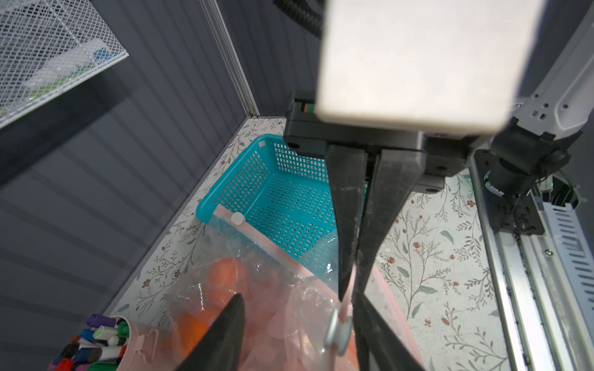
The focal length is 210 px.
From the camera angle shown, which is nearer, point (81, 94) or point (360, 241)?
point (360, 241)

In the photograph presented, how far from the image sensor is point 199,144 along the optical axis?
26.67 inches

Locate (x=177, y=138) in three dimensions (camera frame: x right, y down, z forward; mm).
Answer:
(-347, -127, 603)

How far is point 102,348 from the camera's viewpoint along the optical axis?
27.4 cm

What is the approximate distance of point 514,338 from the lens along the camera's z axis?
292 millimetres

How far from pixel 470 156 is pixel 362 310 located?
93 millimetres

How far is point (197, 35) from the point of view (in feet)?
2.067

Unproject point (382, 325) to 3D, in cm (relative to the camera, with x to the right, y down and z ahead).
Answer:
(3.0, 4.6, 7.4)

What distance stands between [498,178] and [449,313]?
0.869 feet

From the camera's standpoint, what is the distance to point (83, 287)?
44.0 centimetres

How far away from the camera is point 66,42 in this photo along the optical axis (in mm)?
320

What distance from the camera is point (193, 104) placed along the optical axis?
25.34 inches

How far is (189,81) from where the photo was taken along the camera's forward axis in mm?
622

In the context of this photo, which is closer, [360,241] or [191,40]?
[360,241]

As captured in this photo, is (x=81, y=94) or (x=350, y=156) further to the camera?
(x=81, y=94)

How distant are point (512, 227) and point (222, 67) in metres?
0.873

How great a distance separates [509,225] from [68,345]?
699 mm

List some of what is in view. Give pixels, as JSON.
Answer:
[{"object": "white slider", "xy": [237, 218]}]
